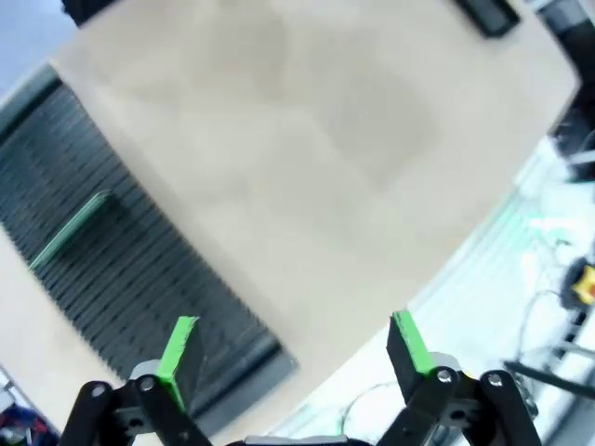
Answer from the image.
the spot at (421, 272) to the rack seen at (139, 279) depth separation - 9.8 cm.
camera range to the PCB seen at (67, 232) - 32.1 cm.
less depth (the spot at (429, 42) vs the spot at (66, 416)) - The spot at (66, 416).
